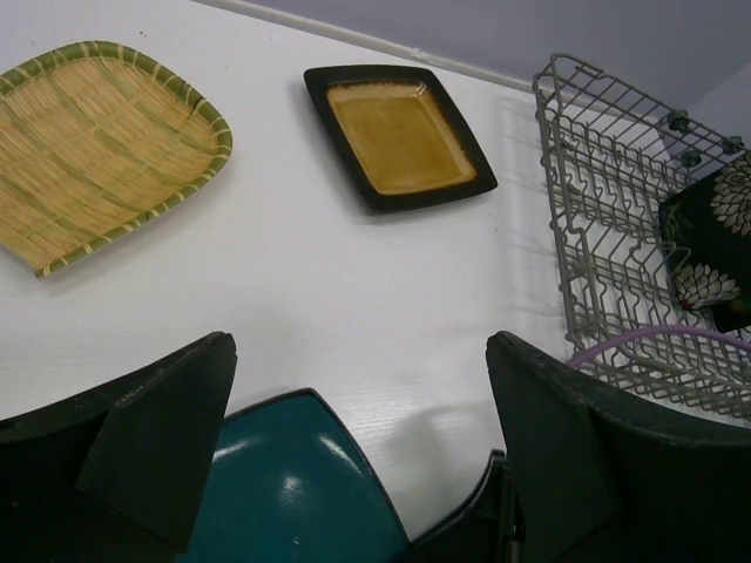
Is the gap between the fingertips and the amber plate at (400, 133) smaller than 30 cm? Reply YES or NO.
NO
